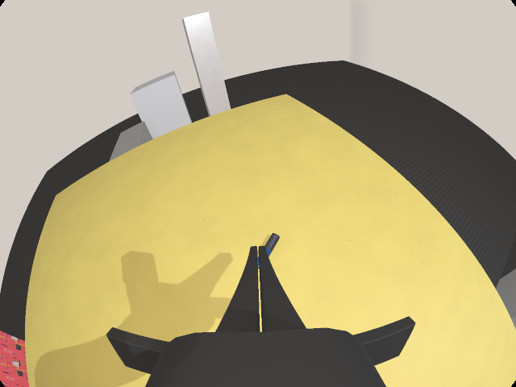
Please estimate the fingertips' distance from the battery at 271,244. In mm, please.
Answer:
roughly 56 millimeters
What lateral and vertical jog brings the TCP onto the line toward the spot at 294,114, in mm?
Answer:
90 millimeters to the right and 201 millimeters up.
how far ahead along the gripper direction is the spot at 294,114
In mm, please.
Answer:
295 millimeters ahead.
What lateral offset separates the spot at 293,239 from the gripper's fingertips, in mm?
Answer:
Looks like 42 millimeters to the right.
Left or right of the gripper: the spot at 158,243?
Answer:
It's left for the spot at 158,243.
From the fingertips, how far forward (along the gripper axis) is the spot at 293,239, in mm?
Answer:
62 millimeters along the approach axis.
